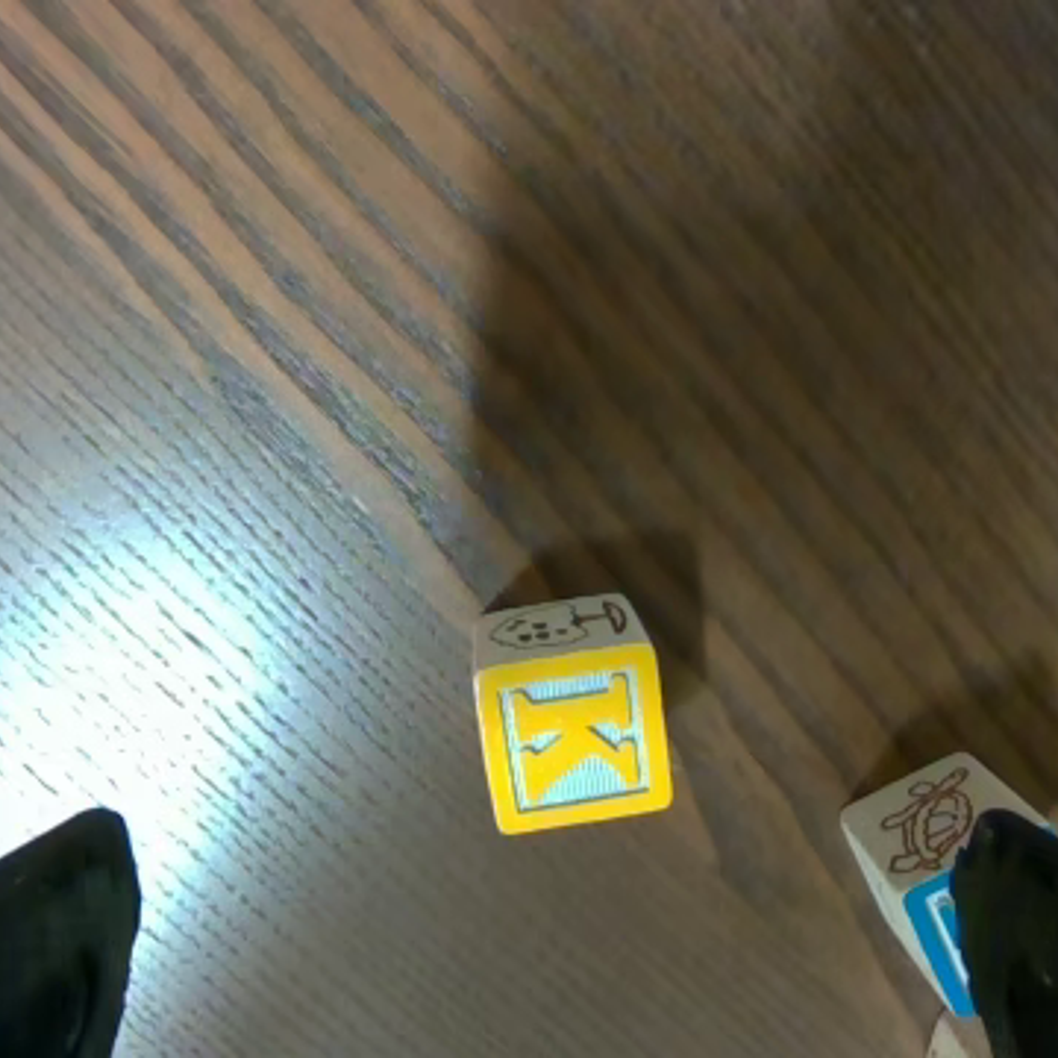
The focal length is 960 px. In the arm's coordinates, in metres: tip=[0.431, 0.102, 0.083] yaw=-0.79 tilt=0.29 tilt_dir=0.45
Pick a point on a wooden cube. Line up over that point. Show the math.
Wooden cube: at (568, 686)
Going straight down, the gripper lands at: (497, 674)
Offset right in the picture ~ 0.011 m
Offset up in the picture ~ -0.002 m
Picture right, in the arm's axes = (cos(yaw), sin(yaw)) = (cos(-0.79), sin(-0.79)) = (0.704, -0.710)
Picture up, in the arm's axes = (-sin(yaw), cos(yaw)) = (0.710, 0.704)
Move = offset right * picture right + offset up * picture up = 0.011 * (0.704, -0.710) + (-0.002) * (0.710, 0.704) = (0.006, -0.009) m
Goal = tip + move = (0.431, 0.102) + (0.006, -0.009) = (0.437, 0.093) m
Distance to move = sqrt(0.006**2 + (-0.009)**2) = 0.011 m
Lined up before the move (within 0.02 m)? 0.011 < 0.02, so yes
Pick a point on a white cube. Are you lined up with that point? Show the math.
White cube: at (906, 824)
Going straight down, the gripper lands at: (497, 674)
Offset right in the picture ~ 0.079 m
Offset up in the picture ~ -0.038 m
Picture right, in the arm's axes = (cos(yaw), sin(yaw)) = (cos(-0.79), sin(-0.79)) = (0.704, -0.710)
Picture up, in the arm's axes = (-sin(yaw), cos(yaw)) = (0.710, 0.704)
Move = offset right * picture right + offset up * picture up = 0.079 * (0.704, -0.710) + (-0.038) * (0.710, 0.704) = (0.029, -0.083) m
Goal = tip + move = (0.431, 0.102) + (0.029, -0.083) = (0.460, 0.019) m
Distance to move = sqrt(0.029**2 + (-0.083)**2) = 0.088 m
Lined up (within 0.02 m)? 0.088 >= 0.02, so no
